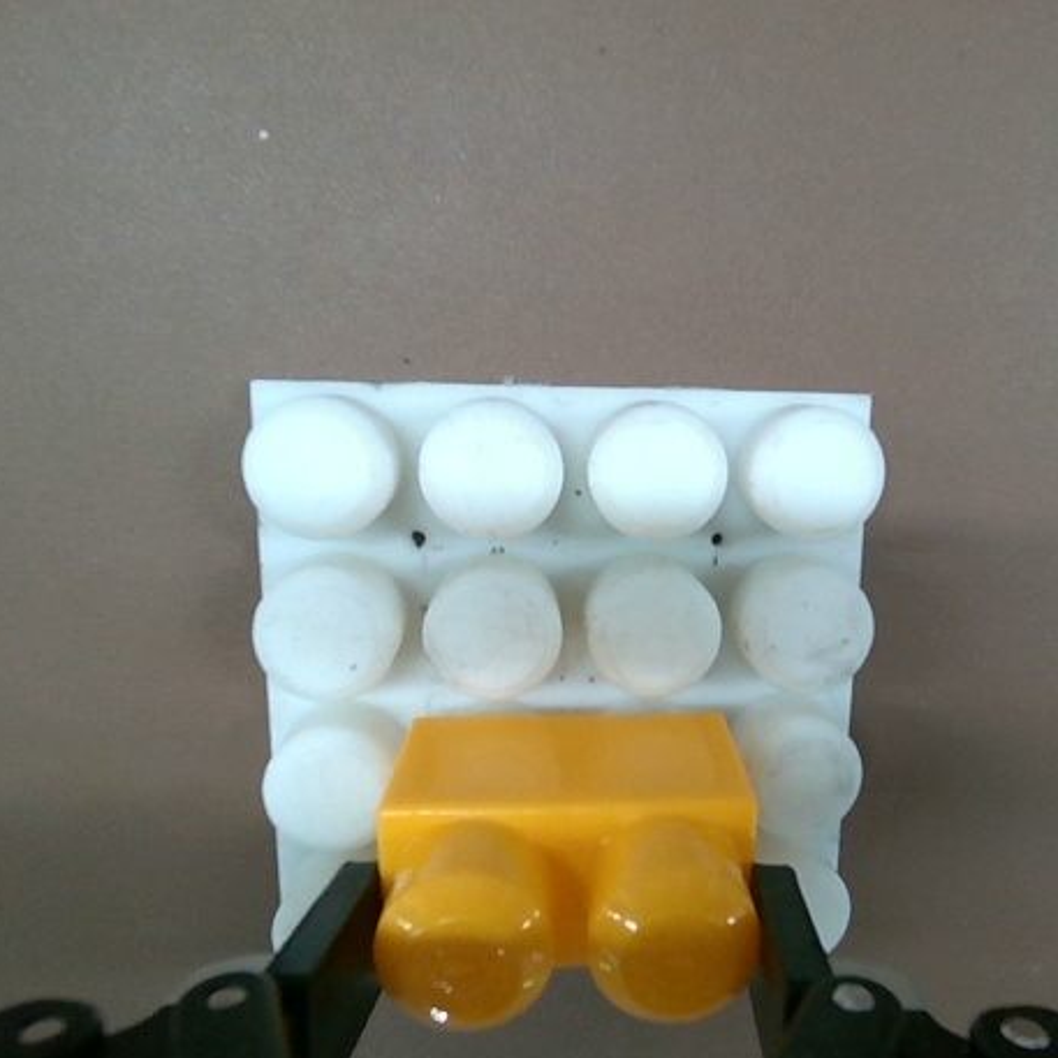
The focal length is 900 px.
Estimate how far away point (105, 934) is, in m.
0.200
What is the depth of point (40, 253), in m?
0.171
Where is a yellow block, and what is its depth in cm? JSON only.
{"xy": [547, 839], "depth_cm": 14.7}
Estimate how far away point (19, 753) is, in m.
0.190
